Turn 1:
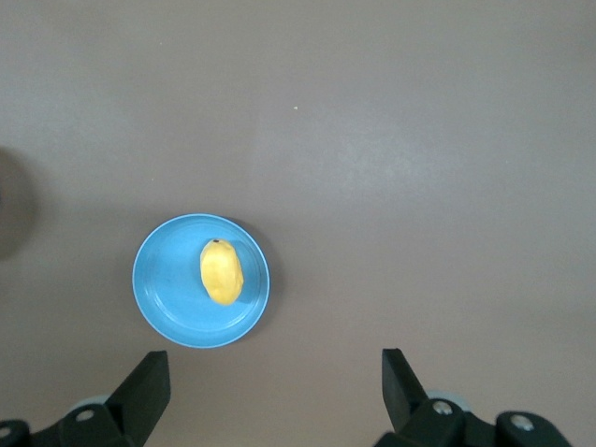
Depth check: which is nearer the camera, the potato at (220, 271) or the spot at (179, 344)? the potato at (220, 271)
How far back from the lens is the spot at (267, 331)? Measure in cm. 55.0 centimeters
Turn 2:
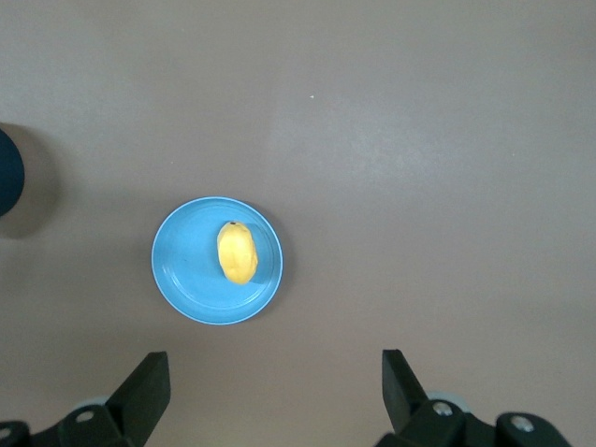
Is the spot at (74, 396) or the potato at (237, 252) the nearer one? the potato at (237, 252)
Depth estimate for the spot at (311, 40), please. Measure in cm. 52.0 centimeters
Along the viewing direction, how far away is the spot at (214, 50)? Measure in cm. 52.3 centimeters
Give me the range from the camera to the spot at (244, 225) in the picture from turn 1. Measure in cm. 53.3 centimeters
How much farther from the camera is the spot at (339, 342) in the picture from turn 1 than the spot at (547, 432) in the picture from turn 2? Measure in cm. 45.8 centimeters
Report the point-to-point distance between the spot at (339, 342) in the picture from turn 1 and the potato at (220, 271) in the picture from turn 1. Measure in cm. 21.6 centimeters
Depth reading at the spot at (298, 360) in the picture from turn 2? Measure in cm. 58.9 centimeters
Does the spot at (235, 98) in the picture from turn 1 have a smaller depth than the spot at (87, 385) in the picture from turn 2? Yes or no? yes
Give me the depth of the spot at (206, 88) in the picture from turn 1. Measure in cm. 51.2 centimeters
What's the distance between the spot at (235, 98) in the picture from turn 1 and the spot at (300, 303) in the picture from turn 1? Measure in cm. 31.3 centimeters
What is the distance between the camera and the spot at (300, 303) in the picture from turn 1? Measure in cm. 54.4 centimeters
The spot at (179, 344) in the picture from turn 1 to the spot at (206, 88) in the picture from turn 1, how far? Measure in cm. 38.4 centimeters
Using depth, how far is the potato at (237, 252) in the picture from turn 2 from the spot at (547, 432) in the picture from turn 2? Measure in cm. 43.4 centimeters
